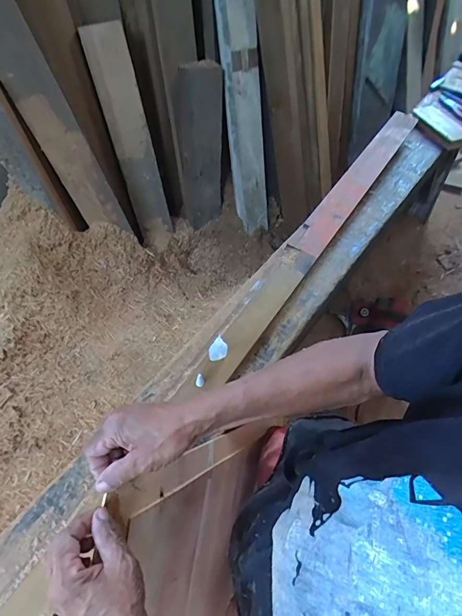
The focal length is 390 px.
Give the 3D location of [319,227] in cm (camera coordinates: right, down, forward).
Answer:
(22.7, -20.7, 99.9)

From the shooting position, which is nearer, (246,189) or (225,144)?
(225,144)

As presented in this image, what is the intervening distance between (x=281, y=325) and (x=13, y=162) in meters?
0.78

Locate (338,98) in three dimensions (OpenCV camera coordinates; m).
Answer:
(0.384, -0.749, 1.388)

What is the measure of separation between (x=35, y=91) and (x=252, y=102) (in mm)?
640

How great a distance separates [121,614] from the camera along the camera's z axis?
359mm

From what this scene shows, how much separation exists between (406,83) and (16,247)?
1567mm

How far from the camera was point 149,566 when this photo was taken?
1.688 ft

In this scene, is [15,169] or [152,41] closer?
[15,169]

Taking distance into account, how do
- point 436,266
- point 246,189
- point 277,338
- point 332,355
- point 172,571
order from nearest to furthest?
1. point 332,355
2. point 172,571
3. point 277,338
4. point 246,189
5. point 436,266

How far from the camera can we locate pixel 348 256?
1015 millimetres

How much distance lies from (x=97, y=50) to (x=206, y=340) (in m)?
0.81

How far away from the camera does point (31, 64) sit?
0.88 m

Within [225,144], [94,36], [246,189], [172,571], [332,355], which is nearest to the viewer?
[332,355]

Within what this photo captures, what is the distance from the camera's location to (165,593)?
574 mm

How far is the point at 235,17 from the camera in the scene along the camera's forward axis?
1079mm

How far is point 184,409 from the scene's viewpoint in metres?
0.42

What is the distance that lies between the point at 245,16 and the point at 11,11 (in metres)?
0.60

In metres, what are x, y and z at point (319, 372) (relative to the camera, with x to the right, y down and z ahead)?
(0.097, 0.071, 0.426)

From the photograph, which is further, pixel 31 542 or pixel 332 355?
pixel 31 542

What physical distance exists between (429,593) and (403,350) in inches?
7.25

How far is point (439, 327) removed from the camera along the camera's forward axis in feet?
1.08

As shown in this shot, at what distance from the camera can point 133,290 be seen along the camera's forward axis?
4.069 feet
